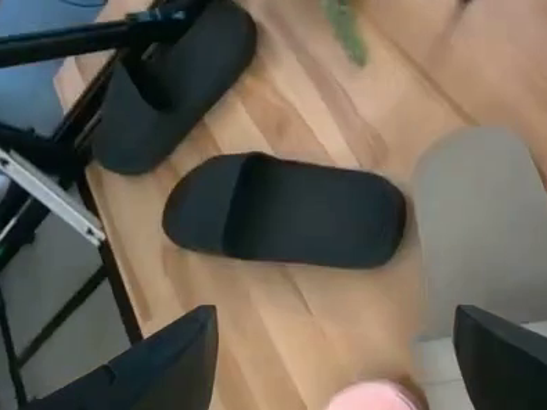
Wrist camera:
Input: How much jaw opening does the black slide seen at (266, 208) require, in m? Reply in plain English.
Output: A gripper closing on the black slide seen at (266, 208) needs an opening of about 0.084 m.
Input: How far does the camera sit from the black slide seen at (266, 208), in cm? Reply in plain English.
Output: The distance from the camera to the black slide seen at (266, 208) is 38.3 cm.
